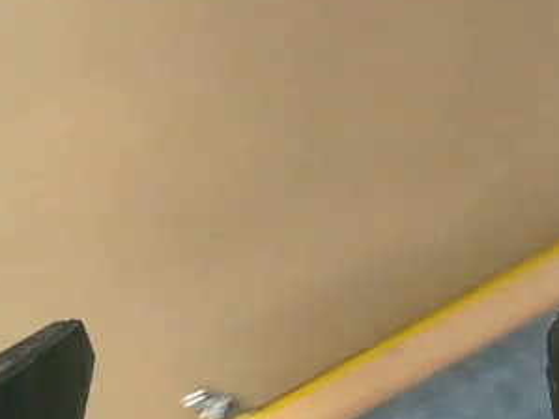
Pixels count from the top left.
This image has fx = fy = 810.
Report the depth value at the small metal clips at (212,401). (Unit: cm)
26.8
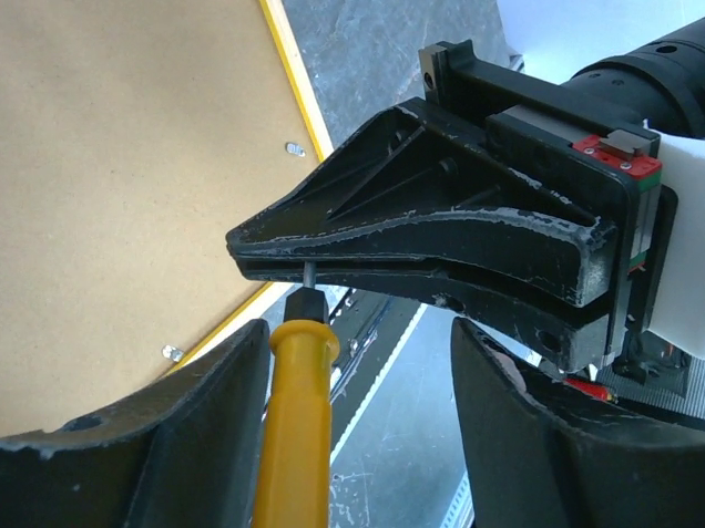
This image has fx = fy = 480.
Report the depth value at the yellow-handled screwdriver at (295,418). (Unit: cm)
10.8
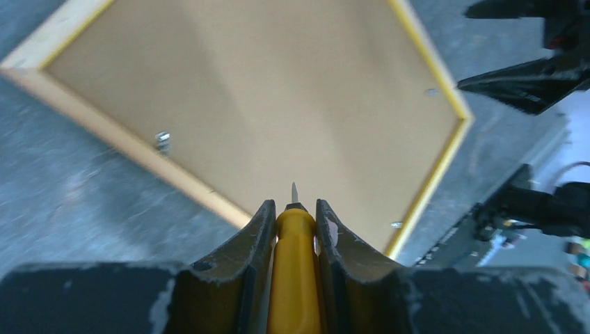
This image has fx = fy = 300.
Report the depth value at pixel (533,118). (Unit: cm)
61.5
